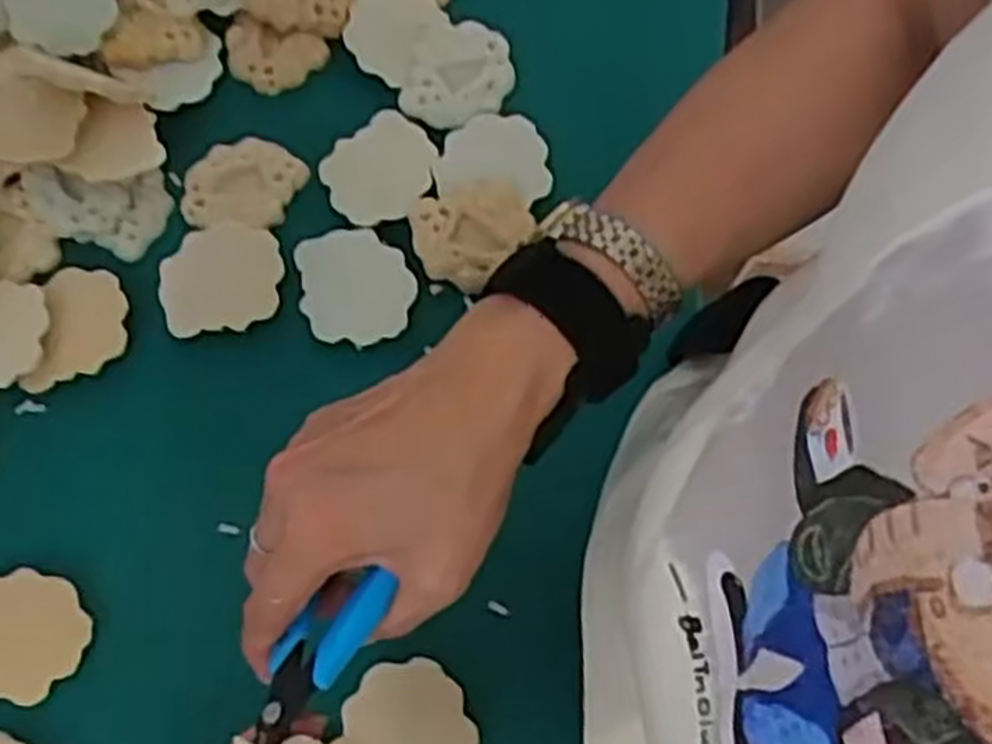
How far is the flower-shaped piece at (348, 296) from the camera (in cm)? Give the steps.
Edge pixels: (301, 288), (418, 288)
Actual size ≈ 6.0 cm
Size in pixels = 418 − 301 = 117 px
Focal length ≈ 1030 px
Depth = focal length × actual size / size in pixels = 1030 × 6.0 / 117 = 52.8 cm
